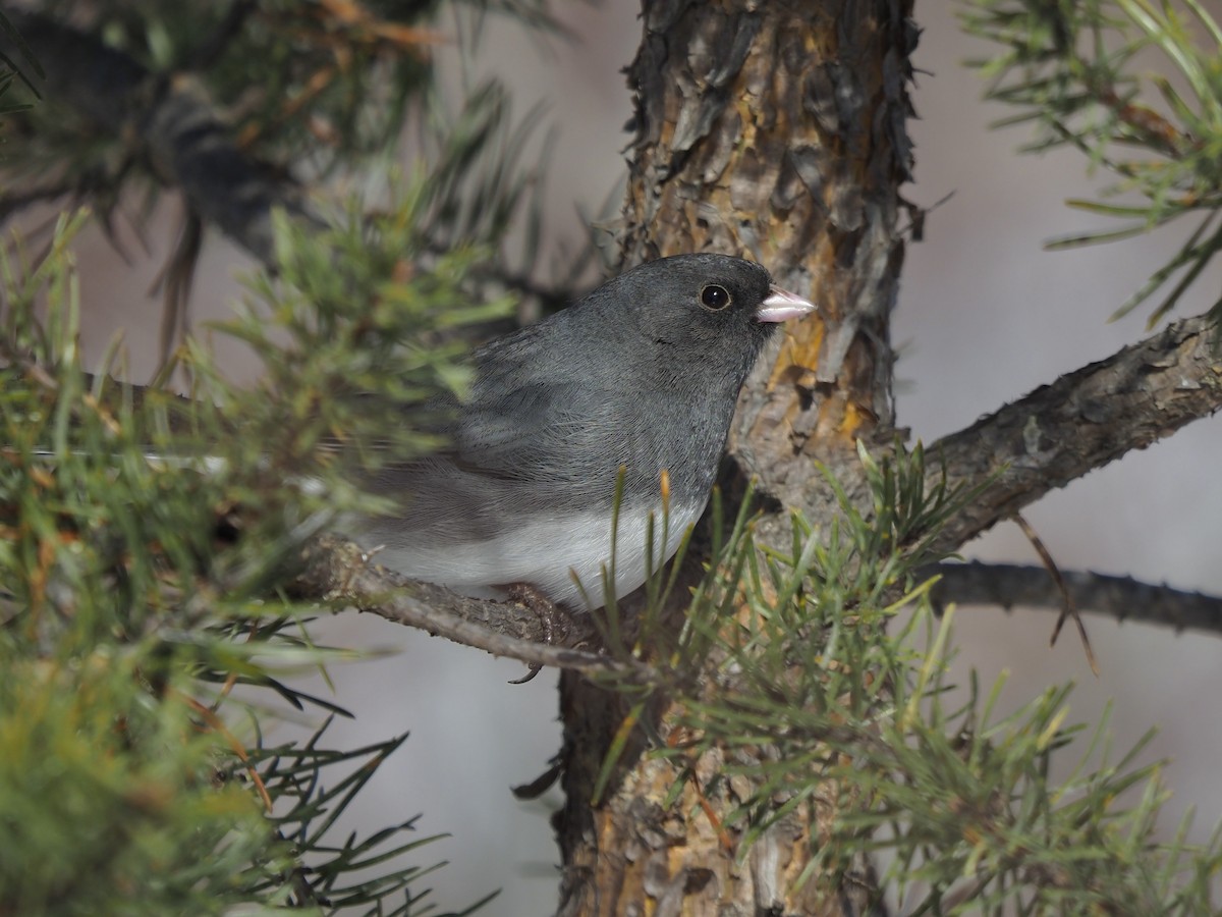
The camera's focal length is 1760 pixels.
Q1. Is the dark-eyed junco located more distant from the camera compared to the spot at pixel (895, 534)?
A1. Yes.

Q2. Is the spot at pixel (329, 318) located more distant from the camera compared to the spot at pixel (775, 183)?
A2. No.

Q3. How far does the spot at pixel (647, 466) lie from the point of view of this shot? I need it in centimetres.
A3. 30.9 centimeters.

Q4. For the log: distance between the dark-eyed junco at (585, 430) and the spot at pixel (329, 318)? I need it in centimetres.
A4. 12.9 centimeters.

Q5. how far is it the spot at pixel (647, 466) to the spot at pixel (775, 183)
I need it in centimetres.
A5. 5.4 centimeters.

